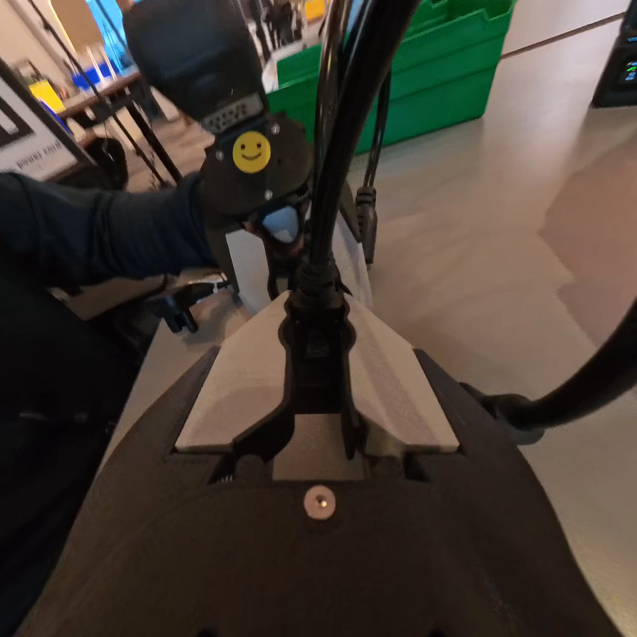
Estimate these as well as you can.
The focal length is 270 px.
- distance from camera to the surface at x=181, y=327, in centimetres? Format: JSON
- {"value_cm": 24.7}
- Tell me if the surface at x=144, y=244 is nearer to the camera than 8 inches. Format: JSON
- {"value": false}
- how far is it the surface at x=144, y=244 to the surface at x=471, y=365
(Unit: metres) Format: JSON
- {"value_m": 0.349}
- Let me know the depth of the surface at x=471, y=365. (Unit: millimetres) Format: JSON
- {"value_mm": 167}
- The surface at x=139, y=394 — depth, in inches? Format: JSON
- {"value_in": 9.0}
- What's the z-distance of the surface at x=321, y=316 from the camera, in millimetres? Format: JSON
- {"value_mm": 114}
